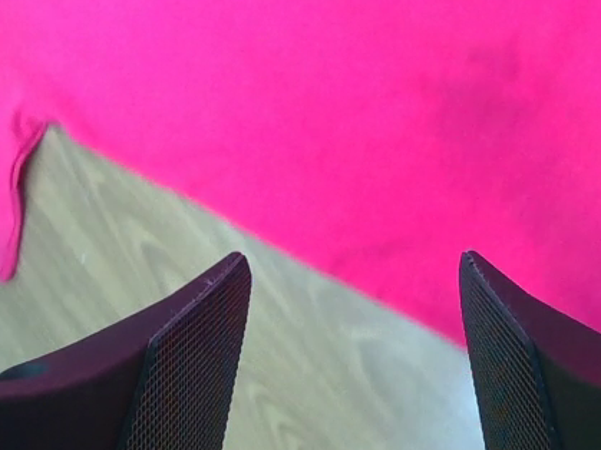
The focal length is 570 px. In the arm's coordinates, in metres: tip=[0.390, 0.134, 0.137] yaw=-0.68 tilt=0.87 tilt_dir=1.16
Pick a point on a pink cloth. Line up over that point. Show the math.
Pink cloth: at (540, 58)
Spot straight below the gripper: (437, 221)
Offset right in the picture ≈ 0.045 m
Offset up in the picture ≈ 0.071 m
Picture right, in the arm's axes = (cos(yaw), sin(yaw)) = (cos(-0.68), sin(-0.68)) = (0.778, -0.629)
Picture up, in the arm's axes = (-sin(yaw), cos(yaw)) = (0.629, 0.778)
Move = offset right × picture right + offset up × picture up = 0.045 × (0.778, -0.629) + 0.071 × (0.629, 0.778) = (0.080, 0.027) m
New position = tip + move = (0.390, 0.134) + (0.080, 0.027) = (0.470, 0.161) m
Length of the move = √(0.080² + 0.027²) = 0.084 m
Lined up to begin with (within 0.02 m)? 0.084 ≥ 0.02, so no
